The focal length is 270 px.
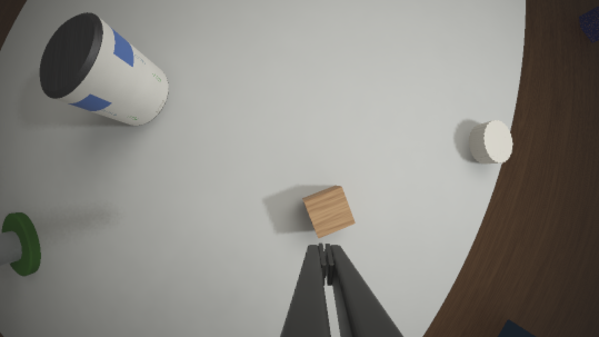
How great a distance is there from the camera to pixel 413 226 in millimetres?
249

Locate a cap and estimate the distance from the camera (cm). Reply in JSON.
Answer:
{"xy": [490, 142], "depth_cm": 22.7}

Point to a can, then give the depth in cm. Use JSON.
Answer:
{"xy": [101, 72], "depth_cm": 14.0}

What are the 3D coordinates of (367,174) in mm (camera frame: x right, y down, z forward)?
(64, 5, 250)

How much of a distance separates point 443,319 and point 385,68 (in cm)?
142.9

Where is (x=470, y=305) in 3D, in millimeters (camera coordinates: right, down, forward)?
(942, 736, 1143)

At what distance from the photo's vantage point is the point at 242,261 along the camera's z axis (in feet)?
0.796

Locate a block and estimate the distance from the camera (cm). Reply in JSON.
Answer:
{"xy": [329, 210], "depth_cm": 21.4}

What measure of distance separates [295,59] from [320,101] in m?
0.050

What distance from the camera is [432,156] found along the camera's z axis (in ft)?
0.828

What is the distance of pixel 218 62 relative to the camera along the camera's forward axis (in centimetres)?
24.9

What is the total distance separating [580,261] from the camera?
1.183 meters

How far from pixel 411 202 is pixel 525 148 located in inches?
60.14

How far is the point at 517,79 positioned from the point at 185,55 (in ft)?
1.320

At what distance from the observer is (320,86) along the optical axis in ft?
0.825

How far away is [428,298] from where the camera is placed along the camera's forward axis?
24.7 centimetres

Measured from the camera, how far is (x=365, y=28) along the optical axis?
25.6 cm
